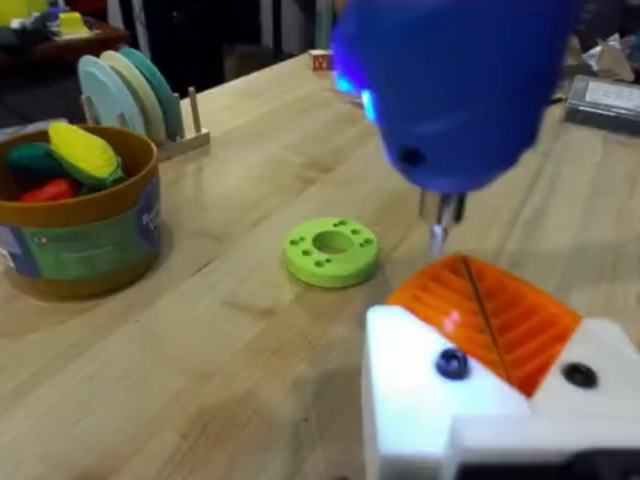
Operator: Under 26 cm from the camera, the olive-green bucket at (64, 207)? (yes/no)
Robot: no
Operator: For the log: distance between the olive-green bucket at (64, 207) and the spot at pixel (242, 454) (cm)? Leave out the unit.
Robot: 20.8
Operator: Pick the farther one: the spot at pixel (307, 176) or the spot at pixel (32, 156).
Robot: spot at pixel (307, 176)
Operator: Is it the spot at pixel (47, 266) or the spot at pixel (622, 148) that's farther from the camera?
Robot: spot at pixel (622, 148)
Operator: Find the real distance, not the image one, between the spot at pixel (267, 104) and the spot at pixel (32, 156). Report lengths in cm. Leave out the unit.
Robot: 41.7
